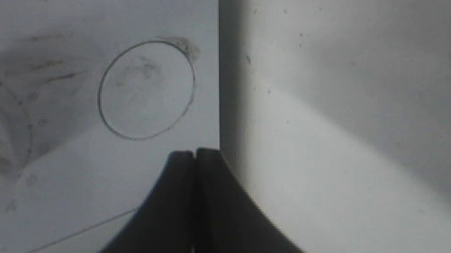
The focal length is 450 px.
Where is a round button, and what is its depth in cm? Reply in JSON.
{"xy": [147, 90], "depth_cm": 15.3}
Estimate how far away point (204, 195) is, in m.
0.09
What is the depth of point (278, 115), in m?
0.17
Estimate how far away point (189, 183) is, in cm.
9.7
